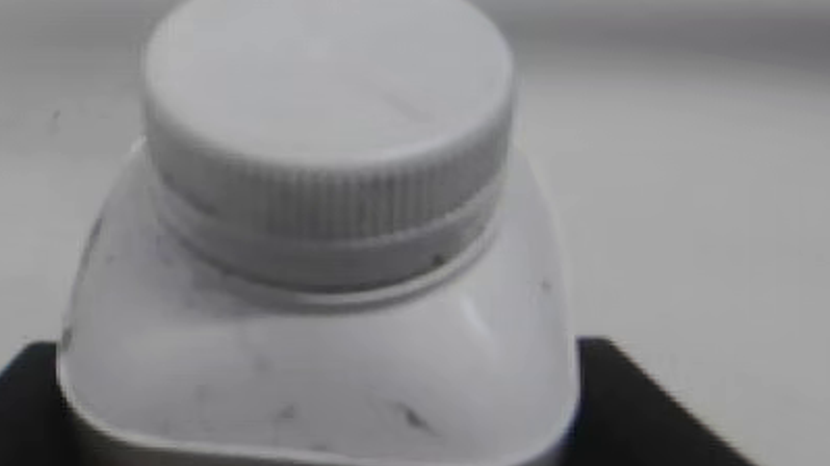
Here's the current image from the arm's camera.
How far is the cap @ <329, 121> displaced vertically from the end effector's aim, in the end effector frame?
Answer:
Looks like 3.9 cm up.
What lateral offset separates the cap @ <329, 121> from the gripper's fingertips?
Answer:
Best guess: 0.1 cm to the right.
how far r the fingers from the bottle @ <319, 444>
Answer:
The gap is 2.4 cm.
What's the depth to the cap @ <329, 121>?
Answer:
That's 9.3 cm.
